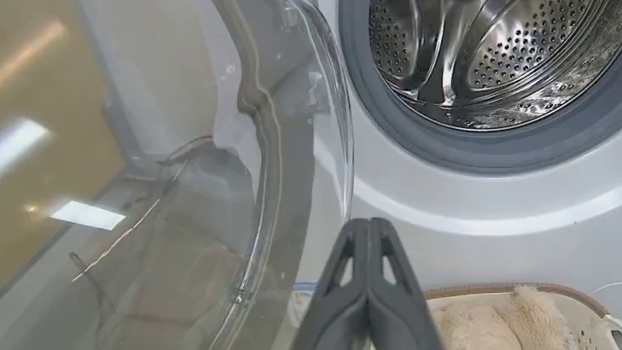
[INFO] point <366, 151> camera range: 49.0 centimetres
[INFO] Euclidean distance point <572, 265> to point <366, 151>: 31.4 centimetres
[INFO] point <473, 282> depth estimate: 54.6 centimetres
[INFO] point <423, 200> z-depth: 51.2 centimetres
